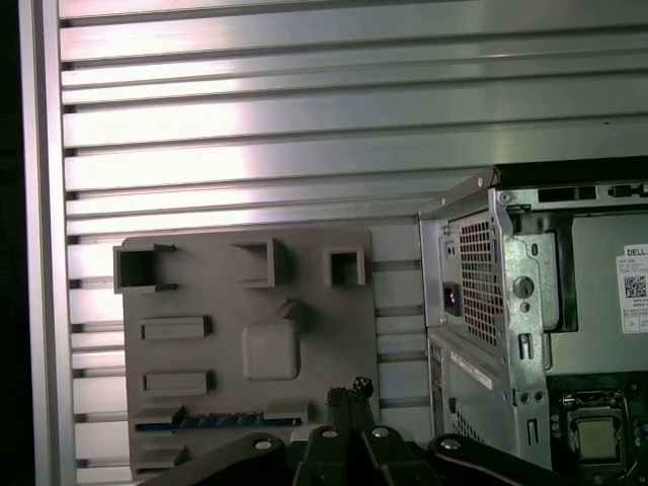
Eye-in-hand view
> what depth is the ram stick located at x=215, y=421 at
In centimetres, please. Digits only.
32.9
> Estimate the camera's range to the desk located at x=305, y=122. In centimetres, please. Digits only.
35.7
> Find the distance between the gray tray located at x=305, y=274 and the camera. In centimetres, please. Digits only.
34.7
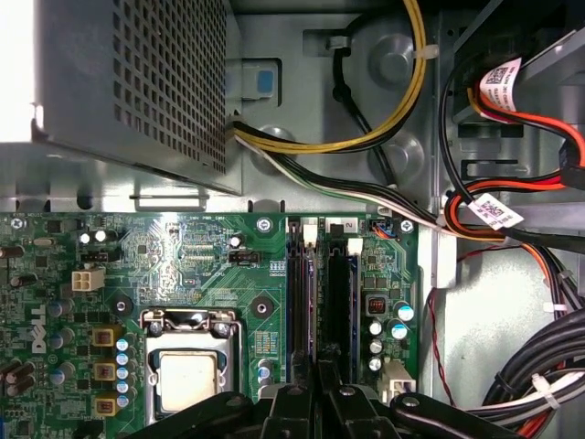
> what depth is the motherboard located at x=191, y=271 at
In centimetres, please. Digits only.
18.9
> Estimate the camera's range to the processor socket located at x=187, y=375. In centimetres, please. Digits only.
18.5
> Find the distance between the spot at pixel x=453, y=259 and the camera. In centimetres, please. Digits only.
18.9
